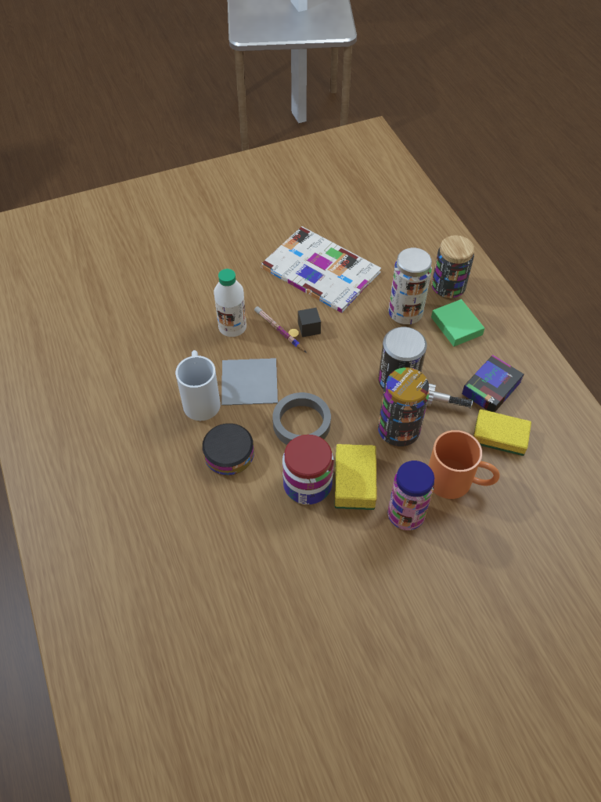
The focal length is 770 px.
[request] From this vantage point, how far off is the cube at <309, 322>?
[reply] 1.43 meters, roughly.
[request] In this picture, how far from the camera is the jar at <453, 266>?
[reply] It's 1.43 meters away.
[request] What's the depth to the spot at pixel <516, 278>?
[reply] 2.63 meters.
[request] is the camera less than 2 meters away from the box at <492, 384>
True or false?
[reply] true
